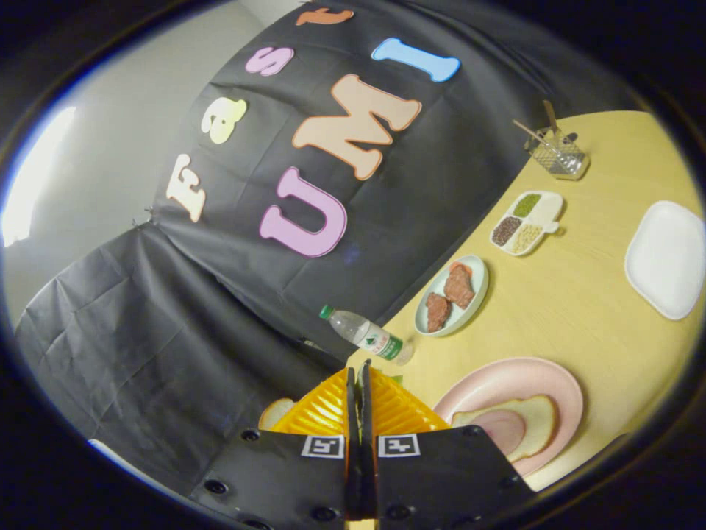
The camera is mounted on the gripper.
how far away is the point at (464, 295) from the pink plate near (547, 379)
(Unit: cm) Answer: 28.6 cm.
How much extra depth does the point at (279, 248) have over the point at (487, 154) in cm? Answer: 30.7 cm.
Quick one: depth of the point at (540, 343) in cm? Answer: 22.4 cm.
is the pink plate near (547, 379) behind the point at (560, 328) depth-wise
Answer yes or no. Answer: No.
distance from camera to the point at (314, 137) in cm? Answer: 69.3 cm.
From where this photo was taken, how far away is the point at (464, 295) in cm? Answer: 44.5 cm.
